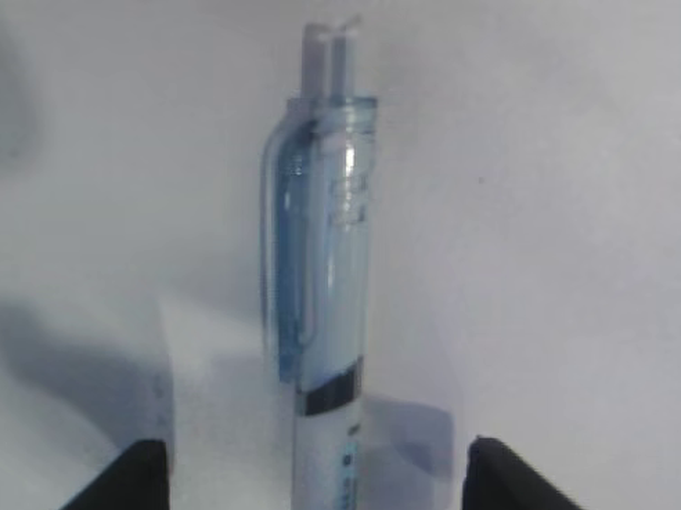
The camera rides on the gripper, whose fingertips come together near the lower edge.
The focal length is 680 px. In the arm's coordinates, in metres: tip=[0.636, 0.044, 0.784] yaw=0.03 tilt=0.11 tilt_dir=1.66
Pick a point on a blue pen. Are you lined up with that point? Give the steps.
Blue pen: pixel (319, 155)
Going straight down, the gripper lands at: (315, 488)
Error right in the image ≈ 0.000 m
Error up in the image ≈ 0.058 m
Image right, in the arm's axes = (cos(yaw), sin(yaw)) = (cos(0.03), sin(0.03)) = (1.000, 0.030)
Image up, in the arm's axes = (-sin(yaw), cos(yaw)) = (-0.030, 1.000)
Move = error right × image right + error up × image up = 0.000 × (1.000, 0.030) + 0.058 × (-0.030, 1.000) = (-0.002, 0.058) m
Goal = tip + move = (0.636, 0.044) + (-0.002, 0.058) = (0.634, 0.102) m
Distance to move = √((-0.002)² + 0.058²) = 0.058 m
Lined up (within 0.02 m)? 0.058 ≥ 0.02, so no
